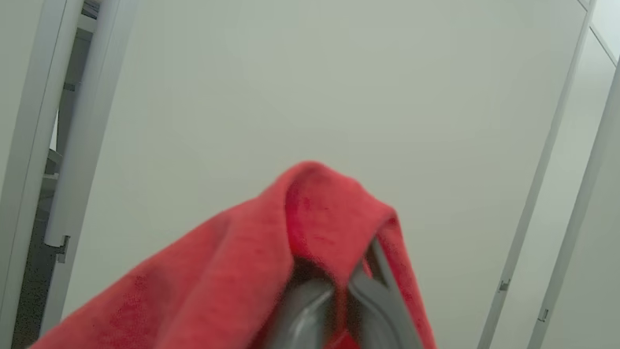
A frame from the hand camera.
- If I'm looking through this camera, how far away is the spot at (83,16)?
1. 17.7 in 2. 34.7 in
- 1
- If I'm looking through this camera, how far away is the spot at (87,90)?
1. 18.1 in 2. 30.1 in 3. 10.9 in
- 1
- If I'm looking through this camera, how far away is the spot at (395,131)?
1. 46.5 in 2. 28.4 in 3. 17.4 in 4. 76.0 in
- 2
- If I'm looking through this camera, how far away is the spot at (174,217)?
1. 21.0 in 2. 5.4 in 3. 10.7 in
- 1
